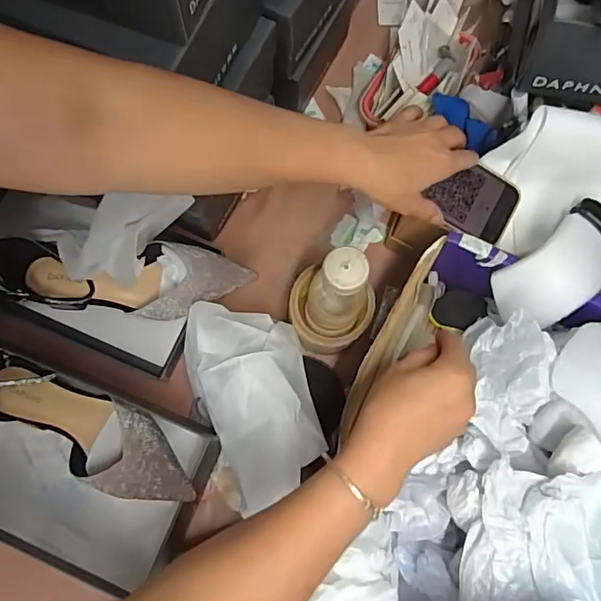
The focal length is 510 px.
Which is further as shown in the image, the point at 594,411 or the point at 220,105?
the point at 594,411

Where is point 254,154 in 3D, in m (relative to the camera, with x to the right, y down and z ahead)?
(-0.033, -0.104, 0.367)

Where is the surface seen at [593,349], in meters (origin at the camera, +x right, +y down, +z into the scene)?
(0.248, 0.042, 0.440)

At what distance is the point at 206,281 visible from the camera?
0.537 meters

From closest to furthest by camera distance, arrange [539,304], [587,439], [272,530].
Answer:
[272,530]
[587,439]
[539,304]

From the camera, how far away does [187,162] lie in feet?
1.140

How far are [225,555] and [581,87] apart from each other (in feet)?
1.623

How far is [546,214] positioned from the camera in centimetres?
55.2

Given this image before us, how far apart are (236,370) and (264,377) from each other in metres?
0.029

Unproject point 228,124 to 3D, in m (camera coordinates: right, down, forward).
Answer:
(-0.050, -0.122, 0.356)

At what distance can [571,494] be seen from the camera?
39.0 centimetres

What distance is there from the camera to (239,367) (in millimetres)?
492

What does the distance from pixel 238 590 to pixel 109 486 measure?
0.628 ft

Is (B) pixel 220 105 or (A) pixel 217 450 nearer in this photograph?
(B) pixel 220 105

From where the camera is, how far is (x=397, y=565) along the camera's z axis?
0.421 m

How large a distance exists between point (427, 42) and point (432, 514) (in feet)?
1.664

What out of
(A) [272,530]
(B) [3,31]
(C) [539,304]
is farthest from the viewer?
(C) [539,304]

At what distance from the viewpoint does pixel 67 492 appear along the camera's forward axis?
52.9cm

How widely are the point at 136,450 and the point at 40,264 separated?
23.9 centimetres

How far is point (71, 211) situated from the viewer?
0.575 meters

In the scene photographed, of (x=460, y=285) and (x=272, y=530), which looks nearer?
(x=272, y=530)

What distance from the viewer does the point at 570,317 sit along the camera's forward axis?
47.6cm

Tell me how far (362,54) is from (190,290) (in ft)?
1.349
